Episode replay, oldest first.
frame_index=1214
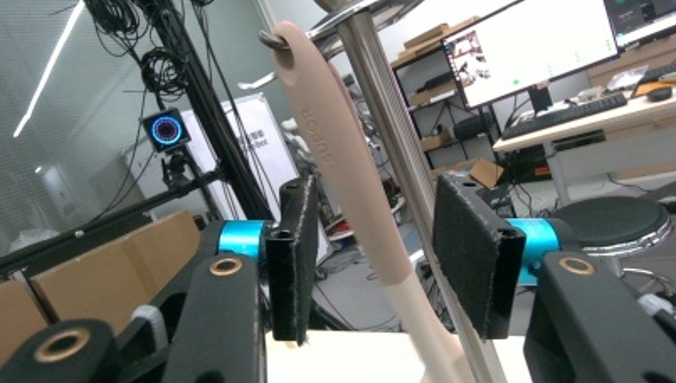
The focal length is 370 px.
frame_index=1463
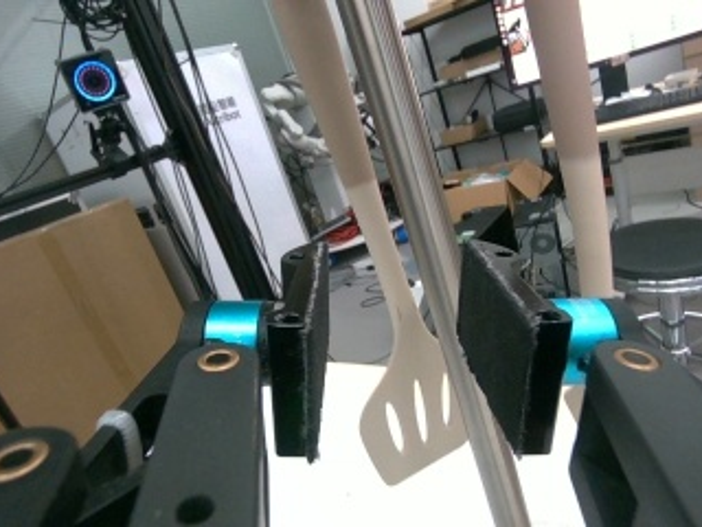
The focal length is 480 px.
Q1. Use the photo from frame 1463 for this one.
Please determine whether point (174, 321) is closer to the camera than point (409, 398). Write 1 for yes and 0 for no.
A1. 0

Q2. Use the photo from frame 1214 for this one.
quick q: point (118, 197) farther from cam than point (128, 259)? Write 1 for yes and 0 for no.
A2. 1

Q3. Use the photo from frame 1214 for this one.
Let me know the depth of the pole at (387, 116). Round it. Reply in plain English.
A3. The depth is 18 cm.

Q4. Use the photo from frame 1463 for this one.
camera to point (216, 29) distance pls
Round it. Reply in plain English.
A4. I'd estimate 306 cm.

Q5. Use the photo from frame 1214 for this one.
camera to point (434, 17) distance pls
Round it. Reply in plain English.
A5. Around 279 cm.

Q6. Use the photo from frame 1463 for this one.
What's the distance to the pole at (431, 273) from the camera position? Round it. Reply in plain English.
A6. I'd say 18 cm.

